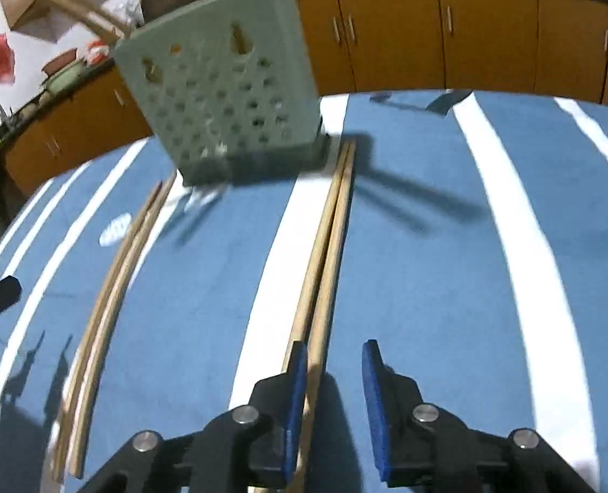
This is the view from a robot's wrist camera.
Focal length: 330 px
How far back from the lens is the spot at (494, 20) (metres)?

In this image, the depth of the spot at (494, 20) is roughly 0.906 m.

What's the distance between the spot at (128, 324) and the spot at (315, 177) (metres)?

The estimated distance from the spot at (315, 177) to the spot at (128, 324) is 0.163 m.

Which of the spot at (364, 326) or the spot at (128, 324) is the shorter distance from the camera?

Of the spot at (364, 326) and the spot at (128, 324), nearest the camera position is the spot at (364, 326).

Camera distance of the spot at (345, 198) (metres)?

The estimated depth of the spot at (345, 198) from the camera is 0.204 m.

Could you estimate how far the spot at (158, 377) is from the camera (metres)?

The picture puts the spot at (158, 377) at a depth of 0.155 m.

